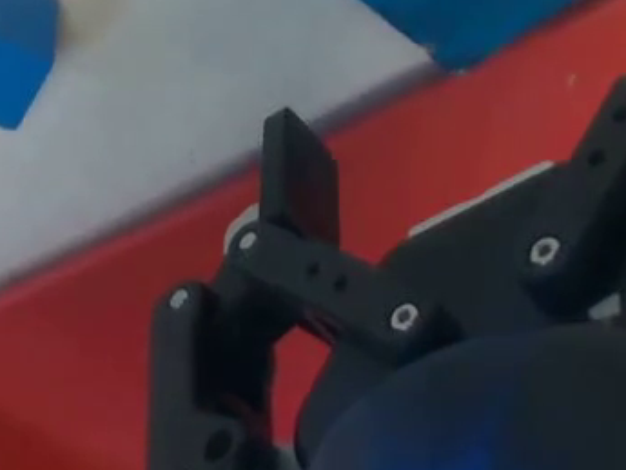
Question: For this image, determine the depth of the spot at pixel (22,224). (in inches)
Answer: 15.0in

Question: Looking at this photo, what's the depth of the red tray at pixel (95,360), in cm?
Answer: 44.5cm

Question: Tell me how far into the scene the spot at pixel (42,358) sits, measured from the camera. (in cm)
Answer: 43.9cm

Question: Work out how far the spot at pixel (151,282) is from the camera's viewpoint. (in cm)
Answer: 41.1cm

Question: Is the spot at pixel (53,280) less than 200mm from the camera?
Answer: No

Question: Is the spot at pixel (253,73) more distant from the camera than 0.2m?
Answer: Yes

